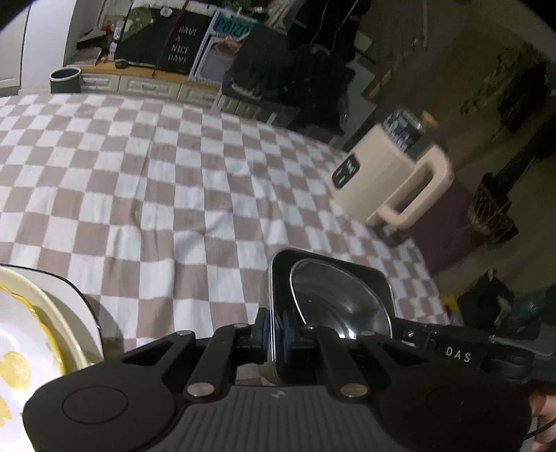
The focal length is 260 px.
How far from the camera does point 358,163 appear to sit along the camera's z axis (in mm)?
396

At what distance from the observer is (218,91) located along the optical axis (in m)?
1.534

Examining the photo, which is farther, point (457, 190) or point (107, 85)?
point (457, 190)

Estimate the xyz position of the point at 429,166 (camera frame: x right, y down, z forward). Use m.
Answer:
(0.227, -0.131, 0.324)

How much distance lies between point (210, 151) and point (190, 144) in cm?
3.2

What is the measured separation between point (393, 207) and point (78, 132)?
1.636ft

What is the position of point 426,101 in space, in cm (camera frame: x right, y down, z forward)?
(128.1, -131.5, 167.8)

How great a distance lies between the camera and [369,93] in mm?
1763

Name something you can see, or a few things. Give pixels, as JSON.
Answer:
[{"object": "round steel bowl", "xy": [337, 302]}, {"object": "cream plate", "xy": [45, 313]}, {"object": "square black dish", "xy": [347, 278]}]

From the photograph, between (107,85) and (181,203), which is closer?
(181,203)

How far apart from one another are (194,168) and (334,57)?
67.94 inches

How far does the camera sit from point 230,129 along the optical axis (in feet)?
1.345

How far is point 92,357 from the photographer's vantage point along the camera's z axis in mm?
141

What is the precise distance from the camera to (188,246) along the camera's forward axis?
0.256 m

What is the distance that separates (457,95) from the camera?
135.7 centimetres

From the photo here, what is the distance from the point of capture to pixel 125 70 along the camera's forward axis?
1.209 metres

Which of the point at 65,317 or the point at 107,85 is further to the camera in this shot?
the point at 107,85

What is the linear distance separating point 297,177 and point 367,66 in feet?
6.068
